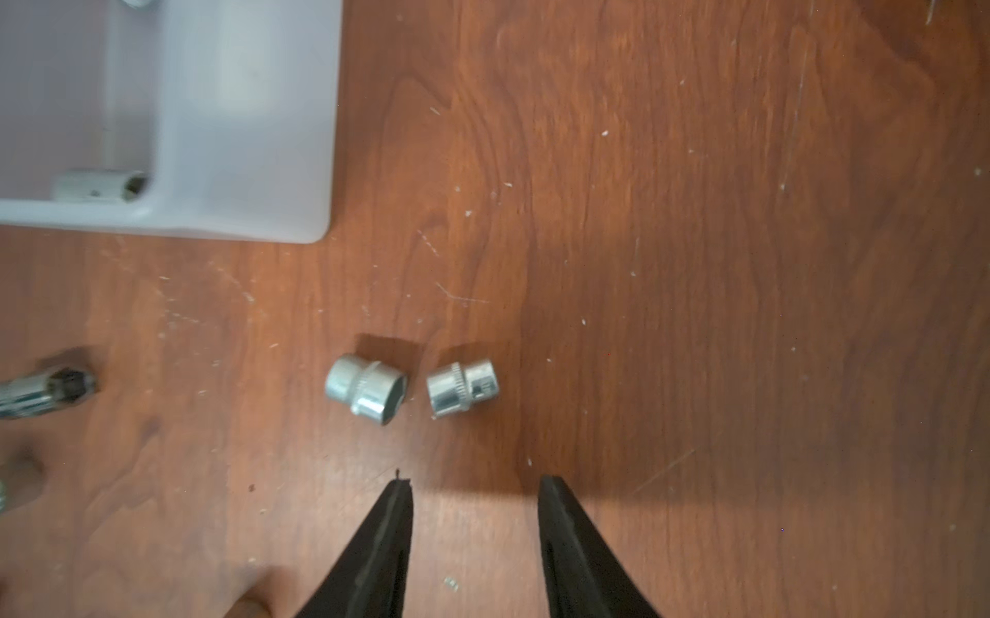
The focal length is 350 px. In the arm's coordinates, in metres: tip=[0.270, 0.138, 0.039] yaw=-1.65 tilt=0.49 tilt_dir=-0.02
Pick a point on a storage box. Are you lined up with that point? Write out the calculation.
Storage box: at (257, 133)
Spot straight below the gripper: (483, 454)
Error right in the image ~ -0.054 m
Error up in the image ~ 0.087 m
Image right, in the arm's axes = (cos(yaw), sin(yaw)) = (cos(-1.65), sin(-1.65)) = (-0.079, -0.997)
Image up, in the arm's axes = (-sin(yaw), cos(yaw)) = (0.997, -0.079)
Move = error right * image right + error up * image up = -0.054 * (-0.079, -0.997) + 0.087 * (0.997, -0.079) = (0.091, 0.047) m
Target = tip + move = (0.270, 0.138) + (0.091, 0.047) = (0.361, 0.185) m
Length of the move = sqrt(0.091**2 + 0.047**2) = 0.102 m
Lined up (within 0.02 m)? 0.102 >= 0.02, so no
